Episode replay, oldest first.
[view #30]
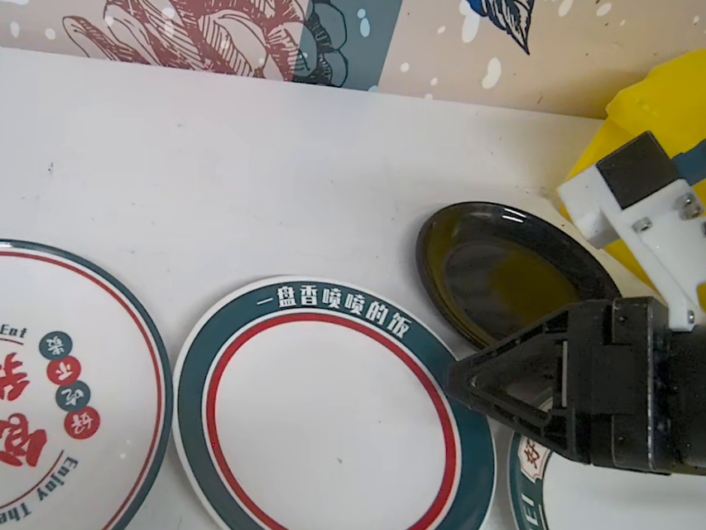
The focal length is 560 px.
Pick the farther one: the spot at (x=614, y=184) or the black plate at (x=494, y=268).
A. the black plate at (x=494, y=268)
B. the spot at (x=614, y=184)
A

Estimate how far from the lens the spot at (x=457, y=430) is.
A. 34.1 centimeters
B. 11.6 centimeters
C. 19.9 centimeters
A

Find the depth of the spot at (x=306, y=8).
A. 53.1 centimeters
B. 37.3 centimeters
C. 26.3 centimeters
A

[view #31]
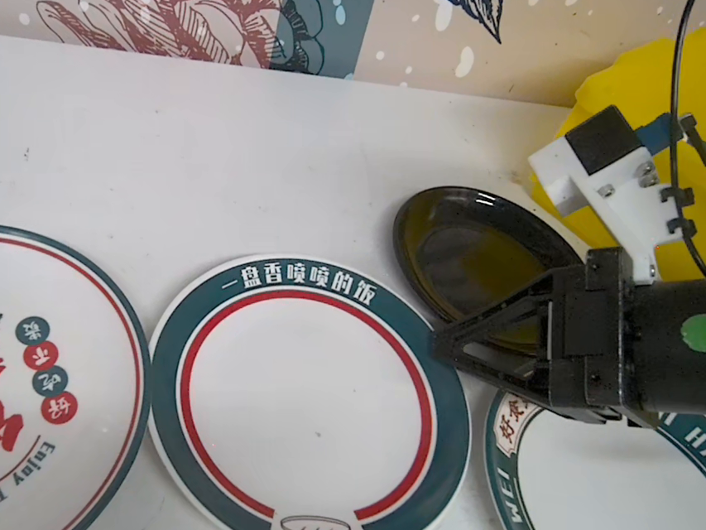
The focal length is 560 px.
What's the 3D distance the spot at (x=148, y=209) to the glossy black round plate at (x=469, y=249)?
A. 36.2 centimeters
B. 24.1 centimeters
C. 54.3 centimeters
B

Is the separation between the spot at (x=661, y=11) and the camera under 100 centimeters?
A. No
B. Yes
B

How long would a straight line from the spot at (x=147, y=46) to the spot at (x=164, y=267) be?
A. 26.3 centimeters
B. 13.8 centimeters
A

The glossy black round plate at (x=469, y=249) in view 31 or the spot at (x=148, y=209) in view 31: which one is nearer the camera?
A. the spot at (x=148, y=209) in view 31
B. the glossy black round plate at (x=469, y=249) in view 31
A

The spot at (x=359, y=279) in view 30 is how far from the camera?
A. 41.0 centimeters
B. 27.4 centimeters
A

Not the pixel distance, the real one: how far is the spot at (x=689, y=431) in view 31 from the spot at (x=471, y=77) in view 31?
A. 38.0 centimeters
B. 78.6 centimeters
A

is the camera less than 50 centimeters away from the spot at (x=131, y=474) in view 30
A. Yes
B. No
A

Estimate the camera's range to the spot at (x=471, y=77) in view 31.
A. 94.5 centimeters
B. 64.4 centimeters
B

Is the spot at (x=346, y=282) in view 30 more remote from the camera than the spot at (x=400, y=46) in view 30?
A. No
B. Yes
A

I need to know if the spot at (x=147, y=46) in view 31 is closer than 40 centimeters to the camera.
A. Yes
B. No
B

